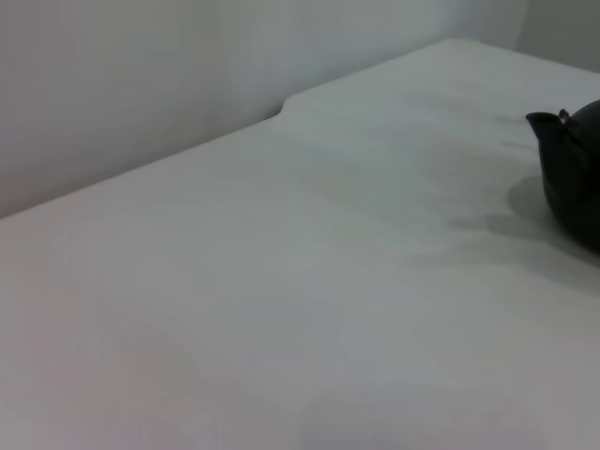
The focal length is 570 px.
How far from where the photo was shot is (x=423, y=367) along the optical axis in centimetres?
28.1

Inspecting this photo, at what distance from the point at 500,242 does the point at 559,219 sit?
1.78 inches

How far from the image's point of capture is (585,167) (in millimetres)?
346

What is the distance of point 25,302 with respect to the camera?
0.30 metres

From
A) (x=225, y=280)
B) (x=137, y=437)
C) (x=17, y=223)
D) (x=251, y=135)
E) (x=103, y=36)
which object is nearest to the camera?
(x=137, y=437)

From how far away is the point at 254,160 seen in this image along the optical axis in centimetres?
45.8

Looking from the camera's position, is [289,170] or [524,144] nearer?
[289,170]

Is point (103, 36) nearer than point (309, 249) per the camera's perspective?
No

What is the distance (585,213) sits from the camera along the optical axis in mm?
361

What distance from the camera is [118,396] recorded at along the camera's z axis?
0.25m

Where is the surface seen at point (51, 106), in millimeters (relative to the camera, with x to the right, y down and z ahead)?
(-164, -82, 390)

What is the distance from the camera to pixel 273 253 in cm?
35.2

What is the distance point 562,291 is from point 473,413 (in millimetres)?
124

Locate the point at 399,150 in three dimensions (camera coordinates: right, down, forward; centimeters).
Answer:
(9.2, -6.7, 49.6)

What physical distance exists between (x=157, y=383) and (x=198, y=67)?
30.0 cm

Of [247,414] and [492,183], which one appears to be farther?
[492,183]

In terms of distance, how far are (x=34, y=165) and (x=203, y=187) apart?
0.12 metres

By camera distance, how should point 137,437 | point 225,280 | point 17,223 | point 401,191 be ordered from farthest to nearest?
point 401,191
point 17,223
point 225,280
point 137,437

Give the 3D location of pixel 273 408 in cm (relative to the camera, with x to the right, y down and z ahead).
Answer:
(-0.9, 8.0, 25.3)

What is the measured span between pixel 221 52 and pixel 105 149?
0.13 meters

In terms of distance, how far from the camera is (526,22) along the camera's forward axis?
103.1 centimetres

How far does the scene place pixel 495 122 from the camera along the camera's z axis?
1.869ft

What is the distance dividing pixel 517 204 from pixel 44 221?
1.087 feet
